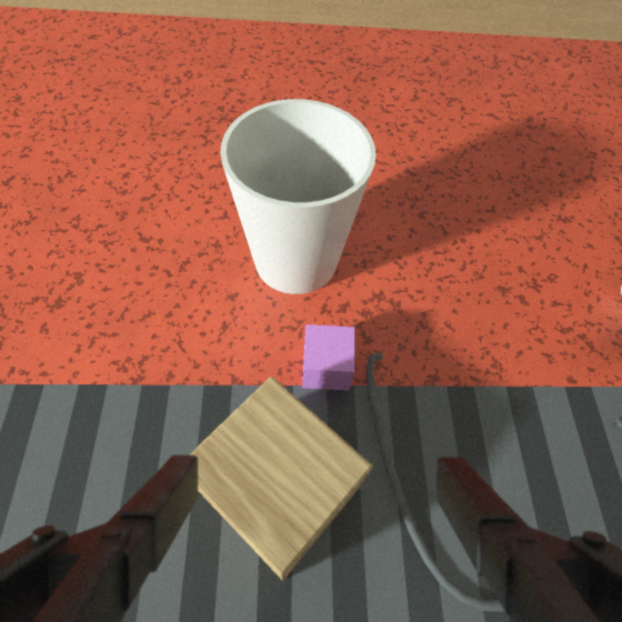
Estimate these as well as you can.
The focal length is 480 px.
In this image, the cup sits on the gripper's left.
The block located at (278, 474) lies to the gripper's left.
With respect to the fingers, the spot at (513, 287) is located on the right.
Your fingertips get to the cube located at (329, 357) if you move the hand 0.7 cm to the right, 2.3 cm up and 12.3 cm forward.
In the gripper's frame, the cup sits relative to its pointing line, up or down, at 14.1 cm up.
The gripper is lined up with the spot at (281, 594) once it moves 1.8 cm to the left and 9.3 cm down.
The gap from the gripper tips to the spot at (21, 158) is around 37.9 cm.
